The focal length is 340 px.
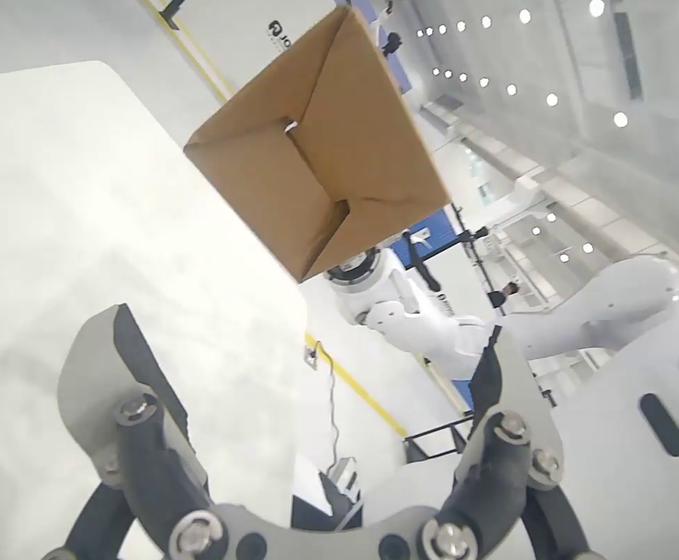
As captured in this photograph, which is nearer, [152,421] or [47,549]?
[152,421]

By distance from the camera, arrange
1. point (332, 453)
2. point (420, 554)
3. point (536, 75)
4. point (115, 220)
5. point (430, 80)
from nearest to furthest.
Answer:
point (420, 554), point (115, 220), point (332, 453), point (536, 75), point (430, 80)

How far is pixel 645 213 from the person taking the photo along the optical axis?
4.733 m

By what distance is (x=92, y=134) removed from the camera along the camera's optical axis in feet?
1.454

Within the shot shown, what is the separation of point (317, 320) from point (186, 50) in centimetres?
223.6

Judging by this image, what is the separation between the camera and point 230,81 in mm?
2737

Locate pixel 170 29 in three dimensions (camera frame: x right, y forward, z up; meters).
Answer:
(-1.224, 2.461, 1.829)

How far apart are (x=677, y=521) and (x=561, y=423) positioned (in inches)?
6.10

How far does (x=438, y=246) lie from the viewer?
3.542 m

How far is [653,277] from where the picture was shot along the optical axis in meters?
0.463

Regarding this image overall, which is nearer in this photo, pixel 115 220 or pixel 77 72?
pixel 115 220

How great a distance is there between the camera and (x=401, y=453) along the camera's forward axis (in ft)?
7.803

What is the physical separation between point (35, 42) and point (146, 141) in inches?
51.81

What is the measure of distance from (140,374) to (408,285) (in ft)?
1.185

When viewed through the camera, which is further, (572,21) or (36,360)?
(572,21)

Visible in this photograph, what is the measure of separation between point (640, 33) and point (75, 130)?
19.398ft

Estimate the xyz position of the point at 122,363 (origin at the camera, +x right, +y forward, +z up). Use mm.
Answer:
(-56, 82, -22)

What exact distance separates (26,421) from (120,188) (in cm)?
32.1

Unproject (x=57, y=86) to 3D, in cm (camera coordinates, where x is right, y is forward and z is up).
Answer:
(-37.1, 42.7, 25.8)

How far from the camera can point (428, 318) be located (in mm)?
436

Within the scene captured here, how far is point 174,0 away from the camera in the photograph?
2.418 metres

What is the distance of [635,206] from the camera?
4.860 m

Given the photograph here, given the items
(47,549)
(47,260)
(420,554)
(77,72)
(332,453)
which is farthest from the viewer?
(332,453)
